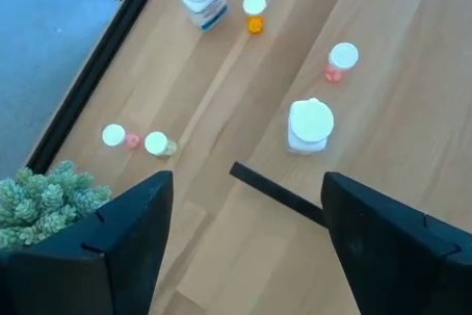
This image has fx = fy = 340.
### The white cap at [344, 55] to the plant at [46, 201], how far (millimeters)?
Around 334 mm, point to point.

### Give your best guess for how wide the white cap at [344, 55] is. Measure in millimeters.
I'd say 29 mm.

### What's the distance to the plant from the camera position (millimeters)?
The camera is 336 mm from the plant.

